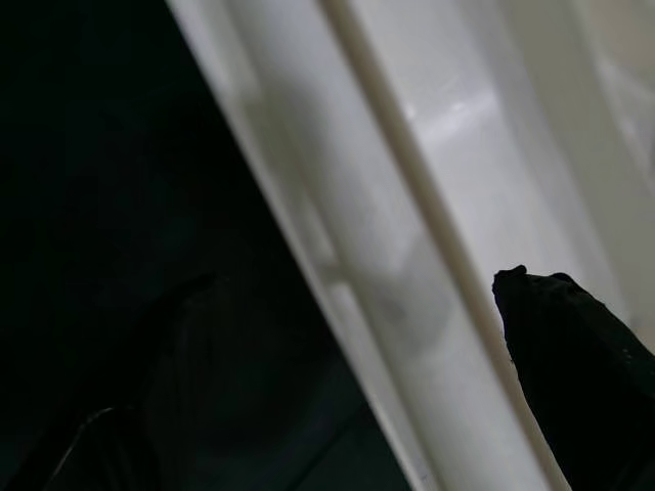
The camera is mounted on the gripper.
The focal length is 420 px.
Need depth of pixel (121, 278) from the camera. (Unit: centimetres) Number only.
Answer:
16.3
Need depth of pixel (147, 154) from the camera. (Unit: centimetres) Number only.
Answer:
15.7
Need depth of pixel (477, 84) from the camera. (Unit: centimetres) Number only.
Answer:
15.5
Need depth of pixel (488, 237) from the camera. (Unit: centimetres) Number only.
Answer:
14.4
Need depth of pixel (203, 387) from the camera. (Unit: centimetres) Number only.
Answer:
8.7
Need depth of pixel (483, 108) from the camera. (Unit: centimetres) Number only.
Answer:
15.6
